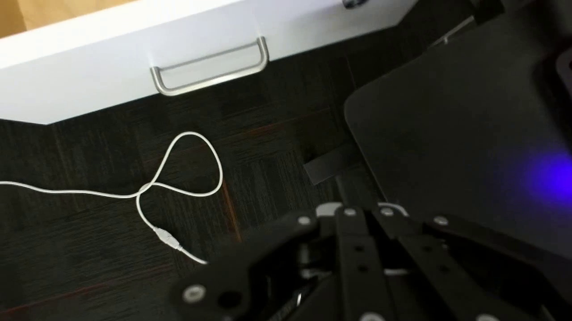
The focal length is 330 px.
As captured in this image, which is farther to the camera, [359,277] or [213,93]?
[213,93]

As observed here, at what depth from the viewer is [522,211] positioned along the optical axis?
25.4 centimetres

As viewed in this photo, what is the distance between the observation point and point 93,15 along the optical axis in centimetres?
22.3

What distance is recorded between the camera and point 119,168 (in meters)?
0.993

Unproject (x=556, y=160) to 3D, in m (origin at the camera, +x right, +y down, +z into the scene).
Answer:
(0.208, -0.001, 0.254)

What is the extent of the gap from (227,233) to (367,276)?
3.150ft

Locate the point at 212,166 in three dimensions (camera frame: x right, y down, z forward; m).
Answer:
(-0.229, 0.012, 0.995)

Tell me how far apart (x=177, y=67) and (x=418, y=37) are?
91.4 cm

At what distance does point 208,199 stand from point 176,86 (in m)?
0.713

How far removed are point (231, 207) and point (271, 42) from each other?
29.38 inches

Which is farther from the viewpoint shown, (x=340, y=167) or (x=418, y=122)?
(x=340, y=167)

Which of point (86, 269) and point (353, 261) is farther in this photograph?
point (86, 269)

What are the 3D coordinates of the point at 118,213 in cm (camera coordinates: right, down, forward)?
(-51.4, 15.8, 99.7)

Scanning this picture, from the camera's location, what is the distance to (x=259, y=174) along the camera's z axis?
100.2 cm

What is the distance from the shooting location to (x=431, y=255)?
9.4cm

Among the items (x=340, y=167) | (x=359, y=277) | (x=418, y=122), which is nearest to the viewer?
(x=359, y=277)

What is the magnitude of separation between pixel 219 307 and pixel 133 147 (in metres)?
1.014

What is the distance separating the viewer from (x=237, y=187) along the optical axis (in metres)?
1.001

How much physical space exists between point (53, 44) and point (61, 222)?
0.973 m

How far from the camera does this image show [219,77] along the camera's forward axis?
305 millimetres

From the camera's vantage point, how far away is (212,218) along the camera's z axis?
1.002 metres

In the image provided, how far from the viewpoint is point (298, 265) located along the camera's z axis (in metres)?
0.123

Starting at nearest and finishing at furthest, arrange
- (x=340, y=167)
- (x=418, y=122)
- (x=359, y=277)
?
1. (x=359, y=277)
2. (x=418, y=122)
3. (x=340, y=167)
